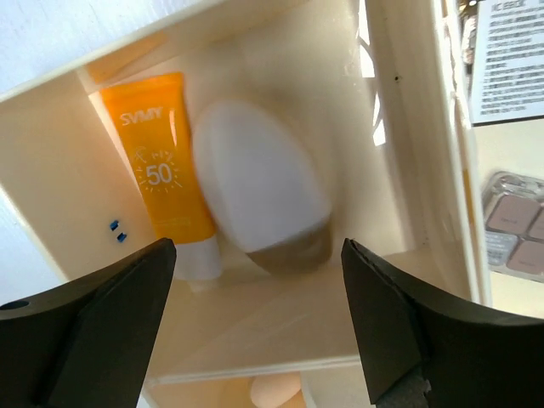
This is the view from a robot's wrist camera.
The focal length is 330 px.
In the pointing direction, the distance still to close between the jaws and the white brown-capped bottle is 5 centimetres.
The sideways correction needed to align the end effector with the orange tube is 5 centimetres to the left.
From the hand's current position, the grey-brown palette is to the right.
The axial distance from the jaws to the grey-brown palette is 2 centimetres.
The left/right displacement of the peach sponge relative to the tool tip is 1 centimetre to the right.
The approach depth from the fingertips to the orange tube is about 4 centimetres.
